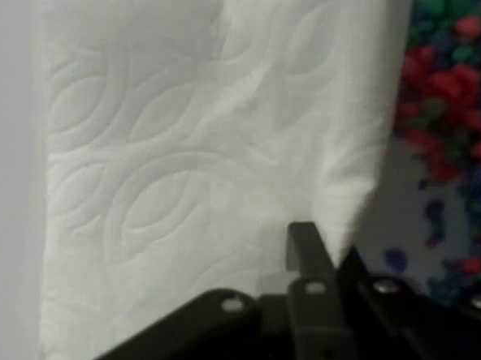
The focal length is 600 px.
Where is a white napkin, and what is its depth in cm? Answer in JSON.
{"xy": [219, 67], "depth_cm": 16.1}
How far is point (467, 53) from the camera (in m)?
0.16
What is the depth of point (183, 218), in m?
0.17
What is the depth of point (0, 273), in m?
0.21
